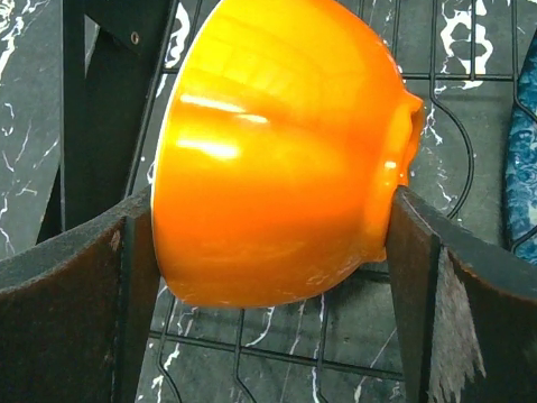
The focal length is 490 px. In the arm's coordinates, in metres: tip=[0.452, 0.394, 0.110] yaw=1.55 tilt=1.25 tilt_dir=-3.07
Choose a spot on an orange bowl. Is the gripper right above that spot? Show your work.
Orange bowl: pixel (293, 121)
Spot straight below the gripper: (276, 196)
Error right in the image ≈ 0.016 m
Error up in the image ≈ 0.007 m
Image right, in the arm's axes = (cos(yaw), sin(yaw)) = (cos(1.55), sin(1.55)) = (0.021, 1.000)
Image up, in the arm's axes = (-sin(yaw), cos(yaw)) = (-1.000, 0.021)
Move = error right · image right + error up · image up = 0.016 · (0.021, 1.000) + 0.007 · (-1.000, 0.021) = (-0.007, 0.016) m
Goal = tip + move = (0.452, 0.394) + (-0.007, 0.016) = (0.445, 0.410) m
Distance to move = √((-0.007)² + 0.016²) = 0.017 m
Lined up (within 0.02 m)? 0.017 < 0.02, so yes
